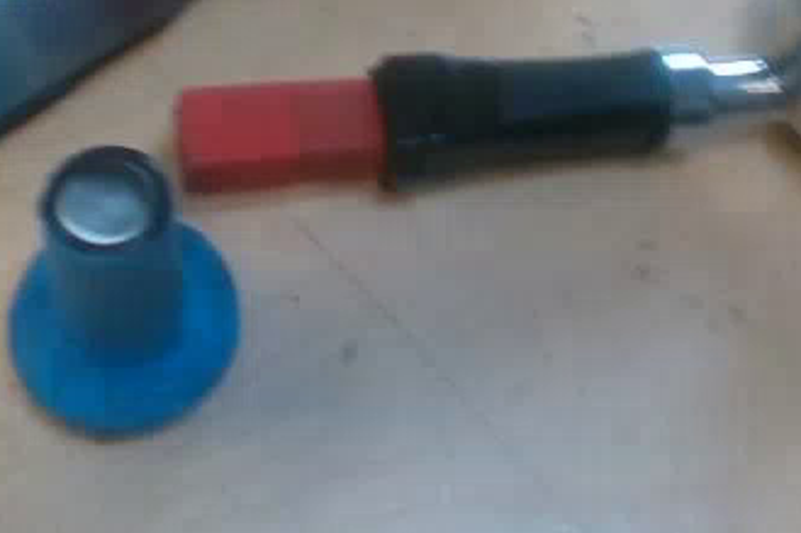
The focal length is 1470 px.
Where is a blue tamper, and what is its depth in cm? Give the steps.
Position in the image: (125, 303)
Opposite edges: (16, 364), (201, 234)
Size in pixels = sqrt((201 - 16)^2 + (364 - 234)^2) = 226 px
Physical size: about 4.9 cm
Depth = focal length * physical size / size in pixels = 1470 * 4.9 / 226 = 31.9 cm
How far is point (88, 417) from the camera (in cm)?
31.3
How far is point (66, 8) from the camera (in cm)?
34.1
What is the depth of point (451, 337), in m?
0.344
